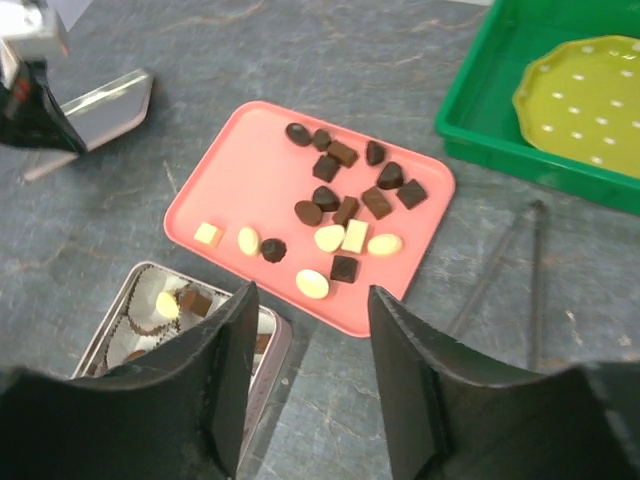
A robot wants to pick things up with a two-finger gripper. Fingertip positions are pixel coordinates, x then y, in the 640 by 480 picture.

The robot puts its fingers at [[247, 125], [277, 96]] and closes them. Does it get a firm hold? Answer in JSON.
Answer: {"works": false, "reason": "off_balance"}

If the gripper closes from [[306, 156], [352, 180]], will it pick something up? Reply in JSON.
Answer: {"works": true}

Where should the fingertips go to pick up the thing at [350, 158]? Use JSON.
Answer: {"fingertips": [[293, 151], [321, 117]]}

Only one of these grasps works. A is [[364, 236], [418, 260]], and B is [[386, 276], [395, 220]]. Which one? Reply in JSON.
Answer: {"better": "B", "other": "blocked"}

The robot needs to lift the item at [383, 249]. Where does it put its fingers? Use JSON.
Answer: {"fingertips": [[385, 229], [386, 267]]}

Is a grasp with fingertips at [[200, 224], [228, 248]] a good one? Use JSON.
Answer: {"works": true}

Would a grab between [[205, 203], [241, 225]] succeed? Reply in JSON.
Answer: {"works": false, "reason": "misses"}

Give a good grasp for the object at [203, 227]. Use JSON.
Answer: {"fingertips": [[190, 233], [234, 243]]}

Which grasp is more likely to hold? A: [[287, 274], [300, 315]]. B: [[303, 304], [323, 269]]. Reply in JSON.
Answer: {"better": "B", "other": "slips"}

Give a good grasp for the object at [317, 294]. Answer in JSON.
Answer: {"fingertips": [[296, 264], [335, 310]]}

